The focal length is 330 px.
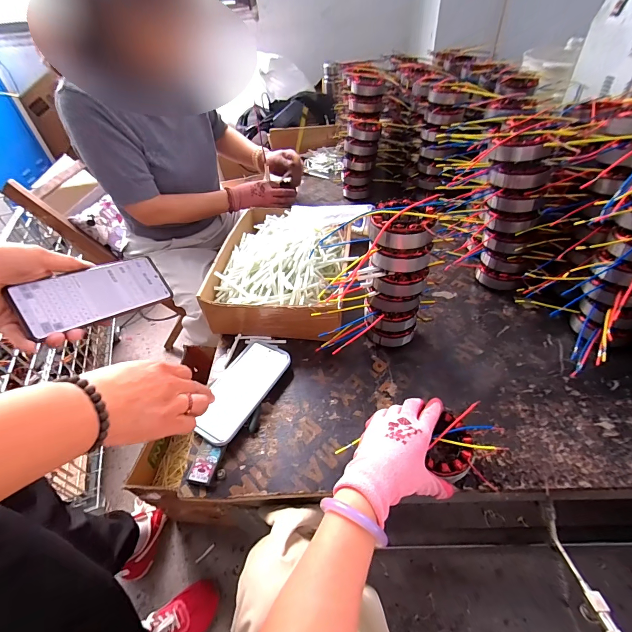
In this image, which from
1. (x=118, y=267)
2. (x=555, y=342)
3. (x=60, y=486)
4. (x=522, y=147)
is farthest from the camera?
(x=60, y=486)

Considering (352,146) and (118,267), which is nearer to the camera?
(118,267)

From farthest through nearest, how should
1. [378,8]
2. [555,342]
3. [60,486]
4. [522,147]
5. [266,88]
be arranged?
[378,8]
[266,88]
[60,486]
[555,342]
[522,147]

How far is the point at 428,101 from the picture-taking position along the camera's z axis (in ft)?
2.540

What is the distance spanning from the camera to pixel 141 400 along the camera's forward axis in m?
0.319

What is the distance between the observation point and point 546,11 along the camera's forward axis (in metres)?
1.150

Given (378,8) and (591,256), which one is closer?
(591,256)

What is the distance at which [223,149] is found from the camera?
3.310ft

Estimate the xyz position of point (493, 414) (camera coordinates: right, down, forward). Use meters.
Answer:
(0.253, 0.140, 0.474)

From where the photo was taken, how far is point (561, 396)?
19.00 inches

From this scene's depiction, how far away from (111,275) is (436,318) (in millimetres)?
523

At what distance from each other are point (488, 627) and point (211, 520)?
0.677 metres

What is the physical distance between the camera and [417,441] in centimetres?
36.6

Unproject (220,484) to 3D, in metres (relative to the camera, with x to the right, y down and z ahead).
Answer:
(-0.123, 0.217, 0.429)

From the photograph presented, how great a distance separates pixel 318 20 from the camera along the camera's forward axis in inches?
63.84

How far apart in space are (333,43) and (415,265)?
179.4 cm

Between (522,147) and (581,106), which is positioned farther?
(581,106)

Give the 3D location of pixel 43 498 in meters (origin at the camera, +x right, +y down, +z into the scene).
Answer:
(-0.444, 0.298, 0.542)

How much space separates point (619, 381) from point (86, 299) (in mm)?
741

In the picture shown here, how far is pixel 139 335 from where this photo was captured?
138.4 centimetres

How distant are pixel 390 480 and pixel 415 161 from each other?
81.8cm

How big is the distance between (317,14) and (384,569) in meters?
2.219

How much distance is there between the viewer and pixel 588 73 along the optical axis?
883 mm
